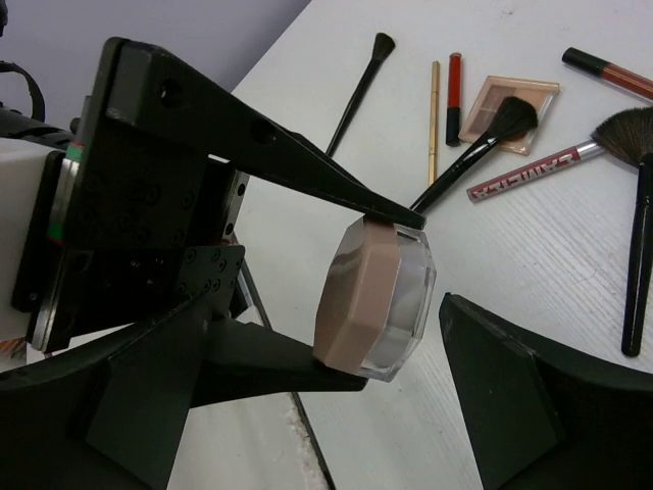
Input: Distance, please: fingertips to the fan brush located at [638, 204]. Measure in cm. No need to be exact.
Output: 28cm
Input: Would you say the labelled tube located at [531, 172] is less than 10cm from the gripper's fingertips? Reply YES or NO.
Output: NO
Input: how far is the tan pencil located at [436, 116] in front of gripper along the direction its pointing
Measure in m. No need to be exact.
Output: 0.29m
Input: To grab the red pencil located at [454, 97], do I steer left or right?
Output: right
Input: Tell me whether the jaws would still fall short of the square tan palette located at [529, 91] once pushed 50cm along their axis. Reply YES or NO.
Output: NO
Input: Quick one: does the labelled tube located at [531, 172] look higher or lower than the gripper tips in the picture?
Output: higher
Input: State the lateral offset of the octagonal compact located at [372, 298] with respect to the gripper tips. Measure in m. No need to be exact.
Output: 0.02m right
